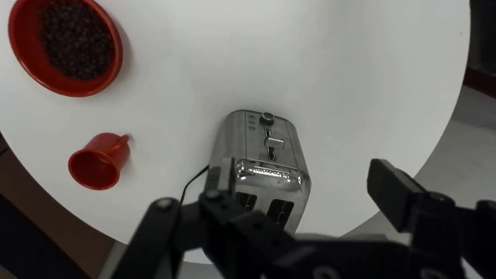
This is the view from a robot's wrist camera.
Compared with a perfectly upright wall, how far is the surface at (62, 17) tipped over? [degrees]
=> 88°
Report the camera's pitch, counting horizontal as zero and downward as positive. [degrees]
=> 63°
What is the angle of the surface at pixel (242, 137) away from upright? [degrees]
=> 2°
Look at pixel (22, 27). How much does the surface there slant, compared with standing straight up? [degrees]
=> 28°
